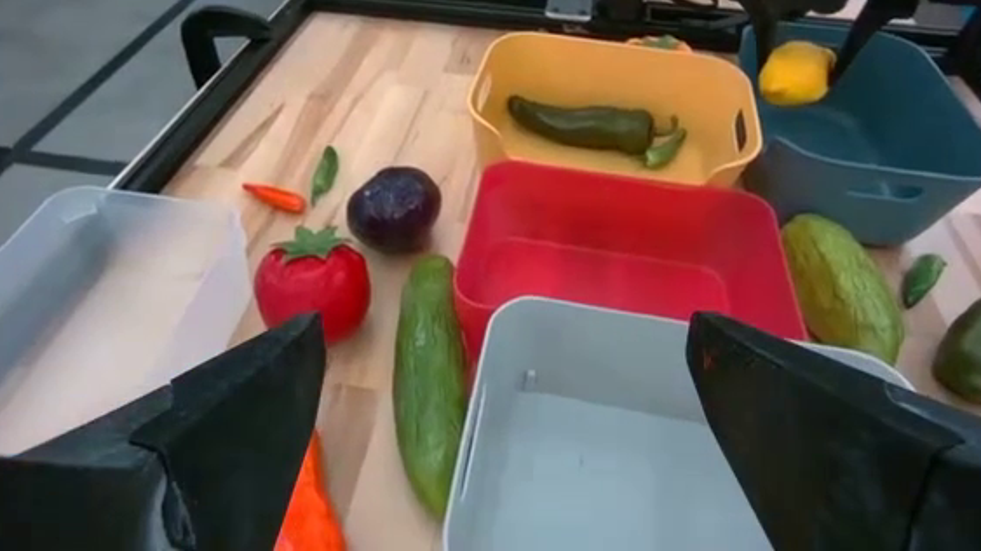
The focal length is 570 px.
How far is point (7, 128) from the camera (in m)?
2.003
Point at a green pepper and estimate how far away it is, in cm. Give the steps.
Location: (584, 122)
Endpoints: (511, 118), (654, 134)
Size in the image = √((654 - 511)² + (134 - 118)²) = 144 px
Physical size ≈ 12.4 cm
Depth = focal length · physical size / size in the image = 570 · 12.4 / 144 = 49.1 cm
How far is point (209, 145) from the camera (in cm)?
49.7
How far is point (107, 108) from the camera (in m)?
2.105
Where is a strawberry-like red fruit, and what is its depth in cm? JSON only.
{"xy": [314, 283], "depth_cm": 31.5}
